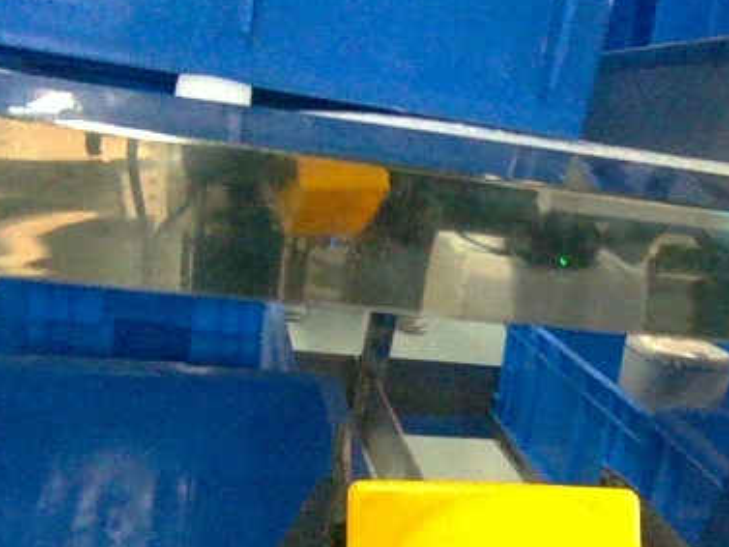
Input: Work out whether the surface at (180, 84) or the surface at (248, 323) is the more distant one.
A. the surface at (180, 84) B. the surface at (248, 323)
Output: B. the surface at (248, 323)
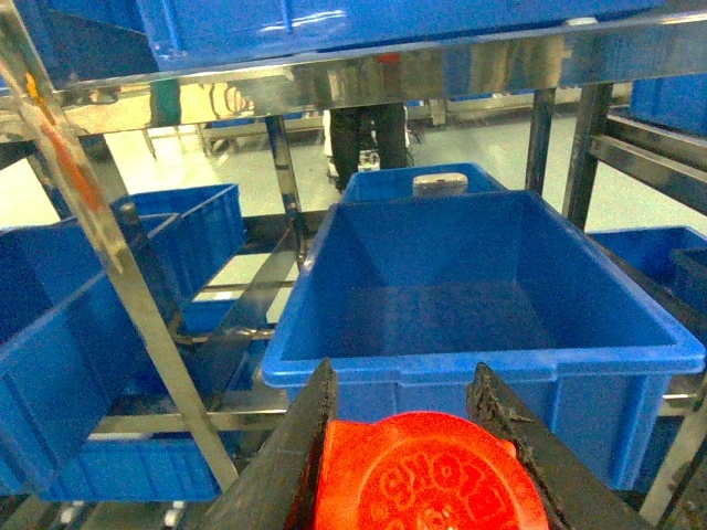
Input: Work out whether the red block at (432, 476) or the empty blue bin at (619, 409) is the more distant one.
A. the red block B. the empty blue bin
Output: B. the empty blue bin
